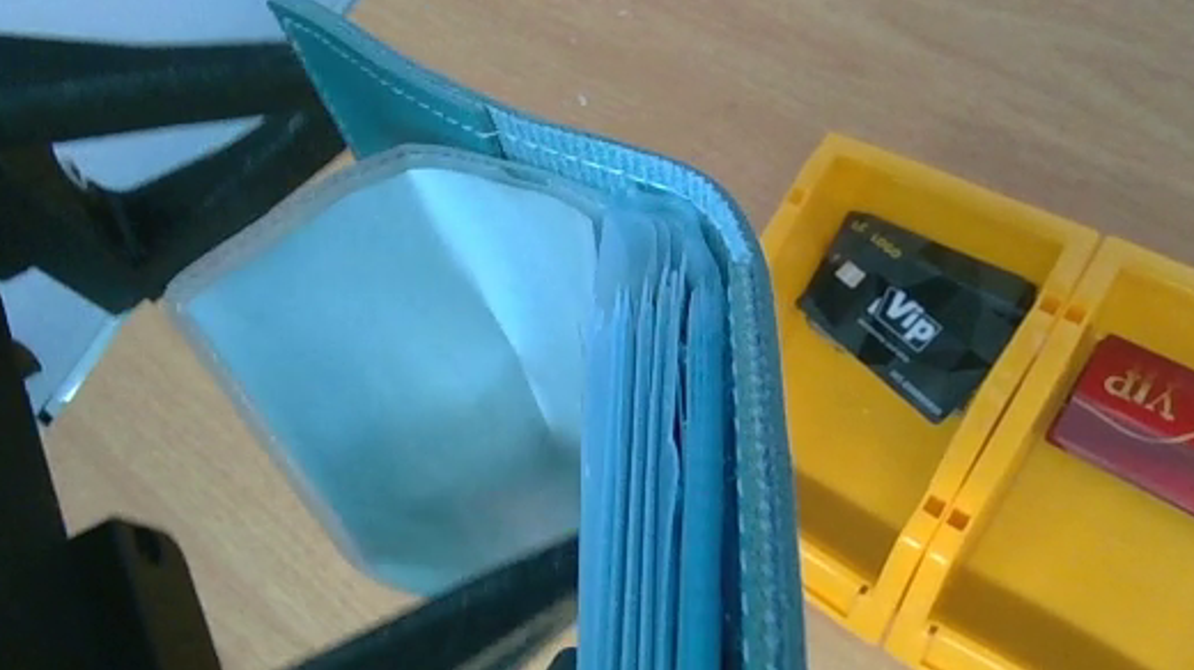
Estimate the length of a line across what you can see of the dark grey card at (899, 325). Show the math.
Actual span: about 6.4 cm
Opposite edges: (872, 371), (946, 249)
Span in the image = sqrt((946 - 872)^2 + (371 - 249)^2) = 143 px
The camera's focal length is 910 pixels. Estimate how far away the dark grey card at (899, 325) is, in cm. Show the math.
Distance from the camera = focal length * actual span / span in the image = 910 * 6.4 / 143 = 40.7 cm
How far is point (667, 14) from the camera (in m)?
0.526
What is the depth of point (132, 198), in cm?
17.4
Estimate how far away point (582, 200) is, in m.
0.104
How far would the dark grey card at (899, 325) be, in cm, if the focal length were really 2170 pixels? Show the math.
Distance from the camera = focal length * actual span / span in the image = 2170 * 6.4 / 143 = 97.1 cm
